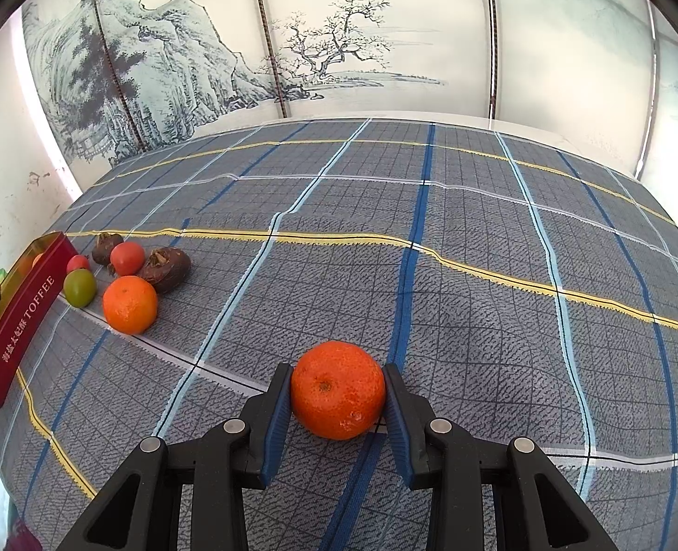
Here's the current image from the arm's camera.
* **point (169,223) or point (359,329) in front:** point (359,329)
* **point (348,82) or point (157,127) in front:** point (348,82)
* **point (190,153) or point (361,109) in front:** point (190,153)
